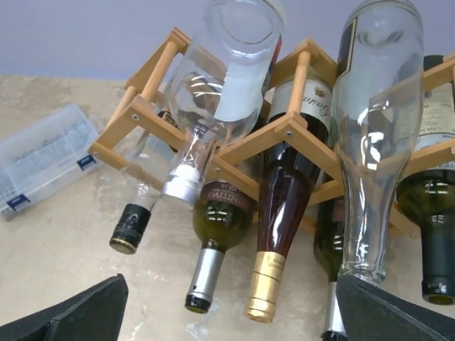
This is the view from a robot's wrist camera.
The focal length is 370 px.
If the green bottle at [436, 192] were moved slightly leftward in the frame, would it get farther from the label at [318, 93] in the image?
no
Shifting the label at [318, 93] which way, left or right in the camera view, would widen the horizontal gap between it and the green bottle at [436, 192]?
left
